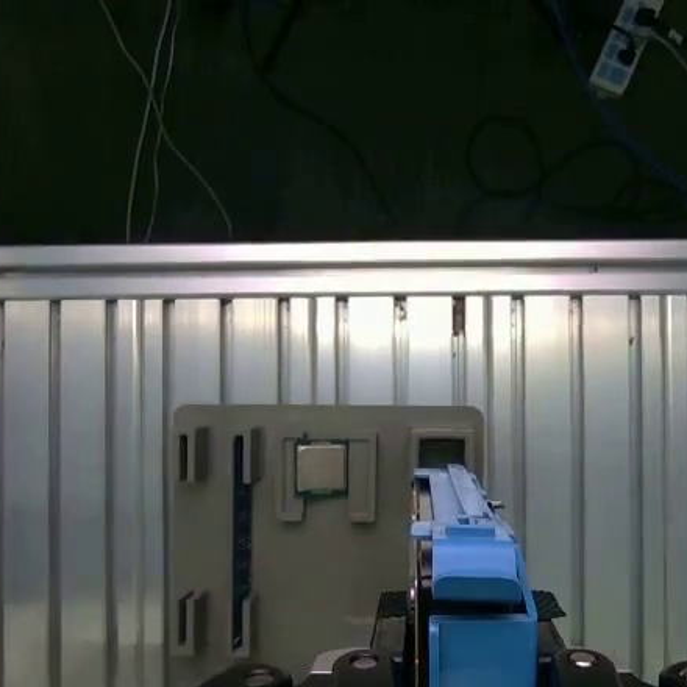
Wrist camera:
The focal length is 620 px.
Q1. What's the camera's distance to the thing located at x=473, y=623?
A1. 12.1 cm

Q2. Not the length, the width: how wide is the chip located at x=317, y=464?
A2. 3.3 cm

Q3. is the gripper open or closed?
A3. the blue fingers look closed, with hardly any gap between them.

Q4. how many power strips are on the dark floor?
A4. just one

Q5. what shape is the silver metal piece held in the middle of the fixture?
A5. it's roughly square.

